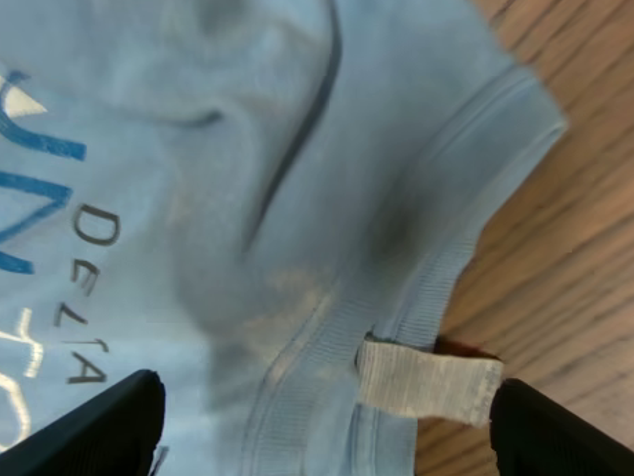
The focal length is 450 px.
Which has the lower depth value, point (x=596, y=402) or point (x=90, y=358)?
point (x=596, y=402)
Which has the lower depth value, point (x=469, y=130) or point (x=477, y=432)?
point (x=469, y=130)
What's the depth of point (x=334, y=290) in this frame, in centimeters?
14.9 cm
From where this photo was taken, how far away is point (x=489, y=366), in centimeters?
14.9 cm
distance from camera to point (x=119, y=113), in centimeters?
14.5 cm
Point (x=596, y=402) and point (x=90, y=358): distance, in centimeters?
17.7 cm
